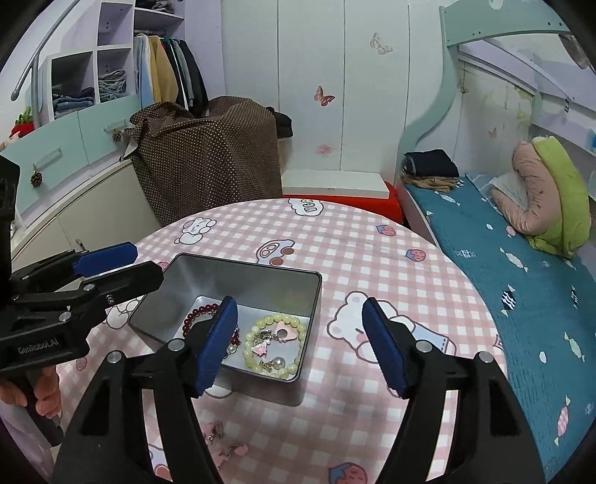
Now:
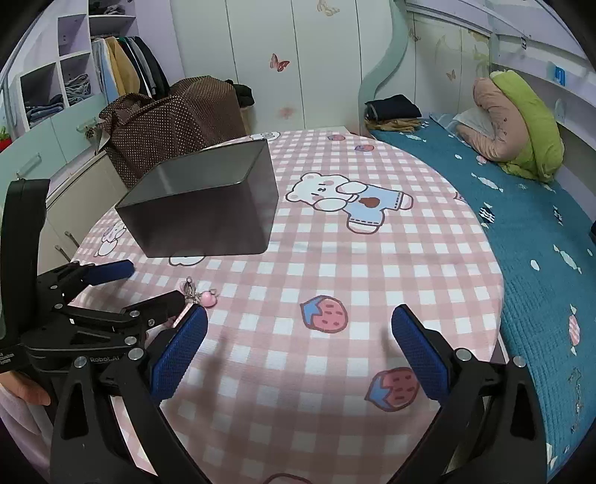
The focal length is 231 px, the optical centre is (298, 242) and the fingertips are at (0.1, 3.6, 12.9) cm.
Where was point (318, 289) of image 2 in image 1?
[347, 456]
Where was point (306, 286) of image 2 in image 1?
[336, 452]
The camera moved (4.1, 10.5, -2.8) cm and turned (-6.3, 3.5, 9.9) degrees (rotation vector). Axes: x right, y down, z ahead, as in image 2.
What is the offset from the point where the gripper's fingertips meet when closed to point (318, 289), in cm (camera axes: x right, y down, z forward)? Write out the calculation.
In image 1: (347, 456)
Lens distortion: too large to triangulate
Depth ≈ 15.9 cm
Right of the camera = (x - centre x) × depth / focal length = (318 - 298) × 15.9 / 231 = 1.4 cm
Down from the camera = (y - centre y) × depth / focal length = (289 - 242) × 15.9 / 231 = 3.2 cm
From the fingertips = (right, down, depth) - fingertips = (1.4, 3.2, 15.9) - (0.1, 3.6, 12.9) = (1.3, -0.4, 3.0) cm
Between the fingers? no
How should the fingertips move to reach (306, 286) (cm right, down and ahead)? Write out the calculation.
In image 1: (336, 452)
Lens distortion: too large to triangulate
Depth ≈ 16.3 cm
Right of the camera = (x - centre x) × depth / focal length = (306 - 298) × 16.3 / 231 = 0.6 cm
Down from the camera = (y - centre y) × depth / focal length = (286 - 242) × 16.3 / 231 = 3.1 cm
From the fingertips = (right, down, depth) - fingertips = (0.6, 3.1, 16.3) - (0.1, 3.6, 12.9) = (0.5, -0.5, 3.4) cm
Between the fingers? no
